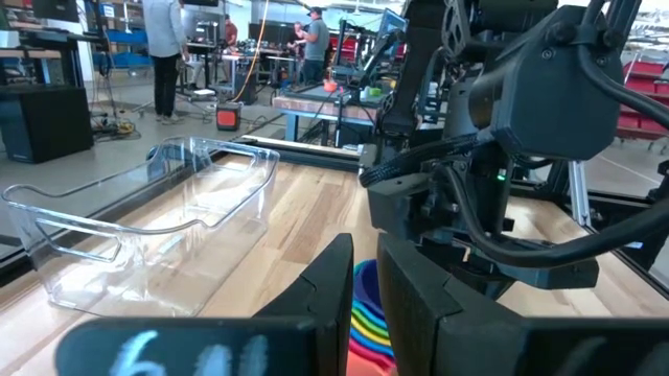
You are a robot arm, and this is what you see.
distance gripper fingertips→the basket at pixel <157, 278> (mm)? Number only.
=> 331
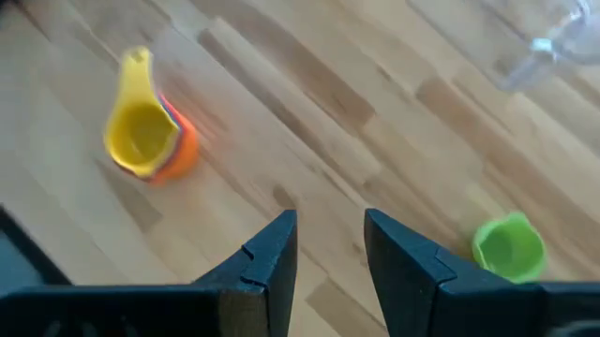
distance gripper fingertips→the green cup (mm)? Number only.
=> 328
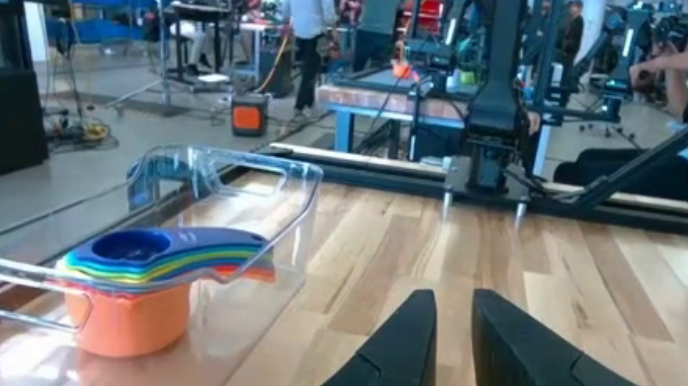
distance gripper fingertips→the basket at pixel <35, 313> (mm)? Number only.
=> 420
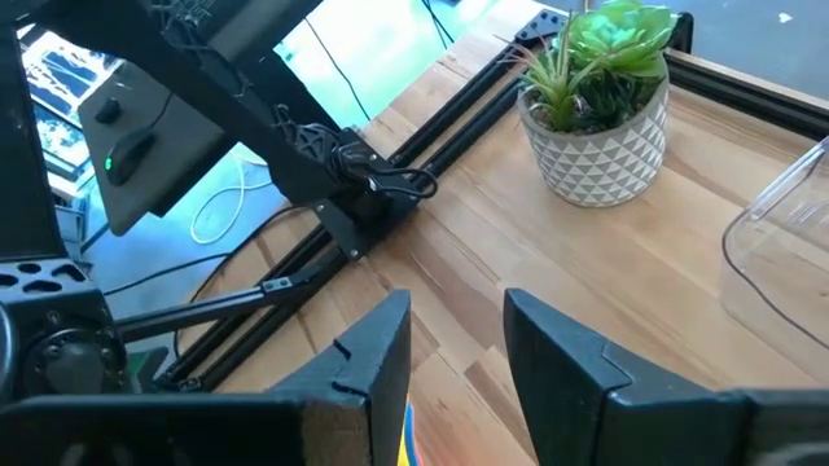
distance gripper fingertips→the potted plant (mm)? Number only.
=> 308
